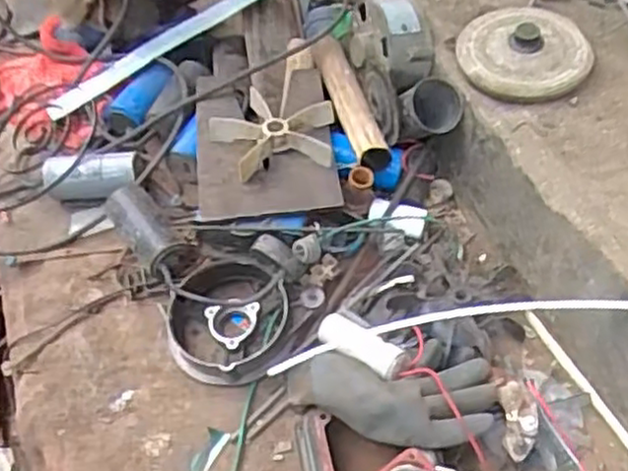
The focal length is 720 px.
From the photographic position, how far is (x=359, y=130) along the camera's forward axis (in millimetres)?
829

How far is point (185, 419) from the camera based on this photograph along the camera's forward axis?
71.0 cm

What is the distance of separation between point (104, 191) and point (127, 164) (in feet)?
0.152

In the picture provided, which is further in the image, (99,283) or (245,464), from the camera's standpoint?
(99,283)

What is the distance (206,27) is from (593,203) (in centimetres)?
61.9

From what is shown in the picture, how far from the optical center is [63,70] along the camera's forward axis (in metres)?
1.092

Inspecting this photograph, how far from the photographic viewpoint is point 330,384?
2.077 ft

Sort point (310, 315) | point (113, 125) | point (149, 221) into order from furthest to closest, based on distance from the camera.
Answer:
point (113, 125) > point (149, 221) > point (310, 315)

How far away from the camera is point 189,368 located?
735 mm

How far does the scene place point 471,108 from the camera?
78.4 cm

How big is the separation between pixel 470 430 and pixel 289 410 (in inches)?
7.24

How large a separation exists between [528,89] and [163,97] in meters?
0.459

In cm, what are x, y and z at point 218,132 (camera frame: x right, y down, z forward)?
(-10.8, -11.7, 84.8)

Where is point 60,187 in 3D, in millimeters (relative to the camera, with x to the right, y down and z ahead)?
(-301, -56, 901)

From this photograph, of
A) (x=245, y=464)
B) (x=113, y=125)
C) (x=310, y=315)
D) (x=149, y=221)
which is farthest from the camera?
(x=113, y=125)

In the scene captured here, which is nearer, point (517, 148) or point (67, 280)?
point (517, 148)

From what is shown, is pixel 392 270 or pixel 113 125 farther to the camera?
pixel 113 125

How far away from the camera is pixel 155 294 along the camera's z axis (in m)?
0.805

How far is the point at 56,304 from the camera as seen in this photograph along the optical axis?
2.720ft

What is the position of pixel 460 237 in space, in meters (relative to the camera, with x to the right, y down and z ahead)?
(0.173, 0.003, 0.834)

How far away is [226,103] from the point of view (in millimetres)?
910

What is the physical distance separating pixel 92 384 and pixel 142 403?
62mm

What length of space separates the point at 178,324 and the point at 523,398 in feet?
1.204
